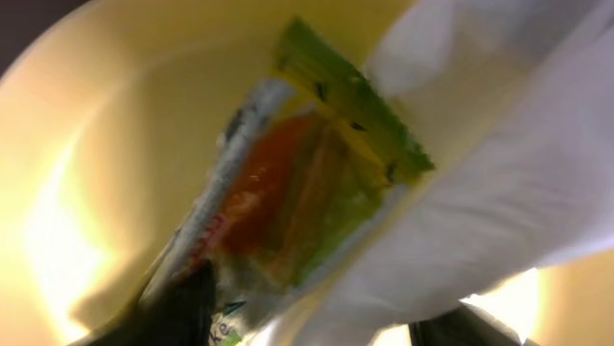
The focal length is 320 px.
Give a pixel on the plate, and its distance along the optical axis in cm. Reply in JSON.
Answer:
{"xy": [105, 144], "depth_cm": 9.5}

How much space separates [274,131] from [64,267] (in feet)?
0.289

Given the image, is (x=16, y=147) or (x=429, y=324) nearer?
(x=429, y=324)

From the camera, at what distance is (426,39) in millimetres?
78

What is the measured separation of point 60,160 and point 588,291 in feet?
0.511

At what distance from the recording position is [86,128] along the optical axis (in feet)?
0.304

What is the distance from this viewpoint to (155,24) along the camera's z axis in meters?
0.079

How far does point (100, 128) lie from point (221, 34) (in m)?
0.047

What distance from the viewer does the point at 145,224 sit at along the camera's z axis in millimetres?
103

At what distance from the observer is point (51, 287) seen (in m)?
0.104

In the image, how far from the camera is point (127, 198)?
0.332 ft

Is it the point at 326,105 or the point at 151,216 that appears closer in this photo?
the point at 326,105

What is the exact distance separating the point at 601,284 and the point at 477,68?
0.065 meters

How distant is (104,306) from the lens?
0.111 meters

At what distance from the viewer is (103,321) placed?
11.2cm

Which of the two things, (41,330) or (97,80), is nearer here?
(97,80)

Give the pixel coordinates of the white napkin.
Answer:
(494, 192)

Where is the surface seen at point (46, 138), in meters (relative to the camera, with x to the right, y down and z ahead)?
(-0.076, -0.010, 0.091)

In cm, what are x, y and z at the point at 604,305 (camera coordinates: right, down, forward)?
(7.9, 3.5, 8.3)

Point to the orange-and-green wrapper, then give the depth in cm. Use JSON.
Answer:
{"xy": [300, 192], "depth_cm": 7.9}
